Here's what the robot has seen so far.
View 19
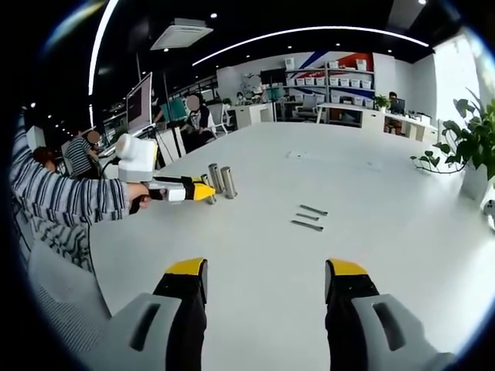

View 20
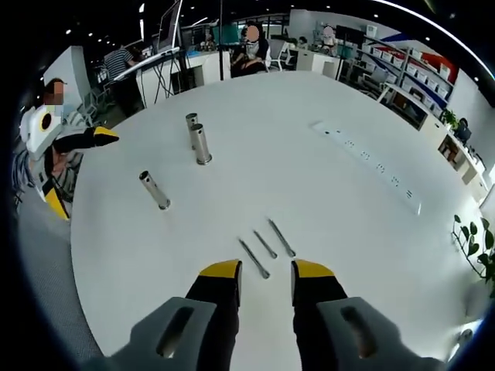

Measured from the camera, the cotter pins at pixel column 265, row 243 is 0.18 m away.
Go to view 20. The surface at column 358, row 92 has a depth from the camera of 0.60 m.
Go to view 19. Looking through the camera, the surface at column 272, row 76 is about 3.32 m away.
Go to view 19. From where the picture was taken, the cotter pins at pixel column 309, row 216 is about 0.27 m away.
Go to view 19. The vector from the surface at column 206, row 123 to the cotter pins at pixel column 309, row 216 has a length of 2.48 m.
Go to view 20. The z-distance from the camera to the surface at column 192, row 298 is 0.06 m.
